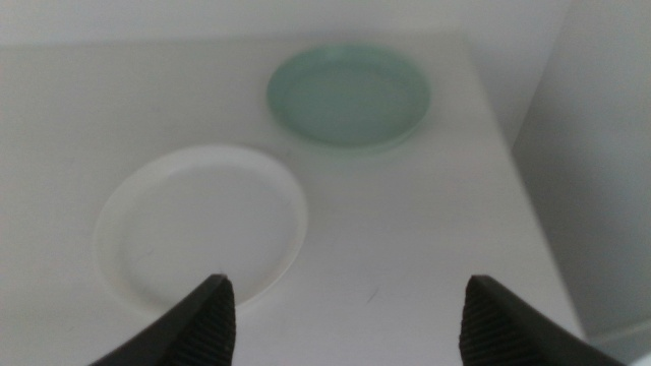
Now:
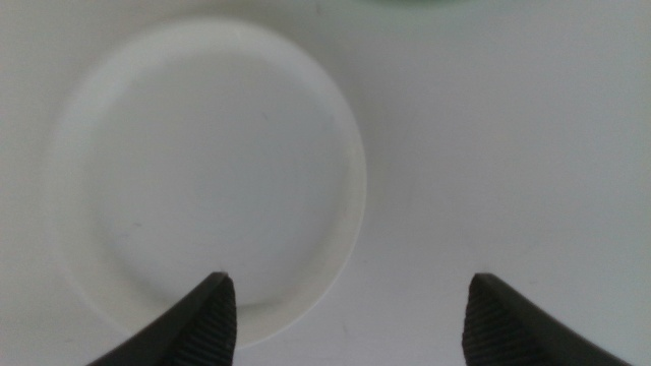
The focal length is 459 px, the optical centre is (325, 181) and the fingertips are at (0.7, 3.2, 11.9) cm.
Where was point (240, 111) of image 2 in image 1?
[235, 193]
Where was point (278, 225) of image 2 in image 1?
[248, 256]
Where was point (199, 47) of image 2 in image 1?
[216, 159]
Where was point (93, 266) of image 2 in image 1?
[111, 276]
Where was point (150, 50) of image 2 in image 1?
[185, 158]
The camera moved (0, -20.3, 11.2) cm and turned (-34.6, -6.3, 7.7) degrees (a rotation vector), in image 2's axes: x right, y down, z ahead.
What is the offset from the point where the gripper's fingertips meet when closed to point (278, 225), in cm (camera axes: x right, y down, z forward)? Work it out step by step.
Same point in image 1: (248, 256)
Lens distortion: small
Without the rotation = (248, 256) rotated by (34.6, 6.3, -7.7) degrees = (288, -27)
Parallax in y = -27 - 225 = -252 px
Pixels from centre = -27 - 181 = -208 px
Depth = (focal length * move down - pixels from centre * move ahead) / parallax = (459 * (-20.3) - (-208) * 11.2) / (-252) = (-9317.7 - (-2329.6)) / (-252) = -6988.1 / (-252) = 27.7 cm
Right of the camera = (x - centre x) * depth / focal length = (278 - 325) * 27.7 / 459 = -2.8 cm
Down from the camera = (y - centre y) * depth / focal length = (225 - 181) * 27.7 / 459 = 2.7 cm
From the fingertips = (right, down, depth) - fingertips = (-2.8, 2.7, 27.7) - (0.7, 3.2, 11.9) = (-3.5, -0.5, 15.8) cm
Is that point where the fingertips would close? no
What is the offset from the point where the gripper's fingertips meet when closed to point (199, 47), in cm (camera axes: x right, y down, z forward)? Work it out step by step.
Same point in image 1: (216, 159)
Lens distortion: small
Without the rotation = (216, 159) rotated by (34.6, 6.3, -7.7) degrees = (226, -147)
Parallax in y = -147 - 47 = -194 px
Pixels from centre = -147 - 181 = -328 px
Depth = (focal length * move down - pixels from centre * move ahead) / parallax = (459 * (-20.3) - (-328) * 11.2) / (-194) = (-9317.7 - (-3673.6)) / (-194) = -5644.1 / (-194) = 29.1 cm
Right of the camera = (x - centre x) * depth / focal length = (199 - 325) * 29.1 / 459 = -8.0 cm
Down from the camera = (y - centre y) * depth / focal length = (47 - 181) * 29.1 / 459 = -8.5 cm
From the fingertips = (right, down, depth) - fingertips = (-8.0, -8.5, 29.1) - (0.7, 3.2, 11.9) = (-8.7, -11.7, 17.2) cm
Is that point where the fingertips would close? no
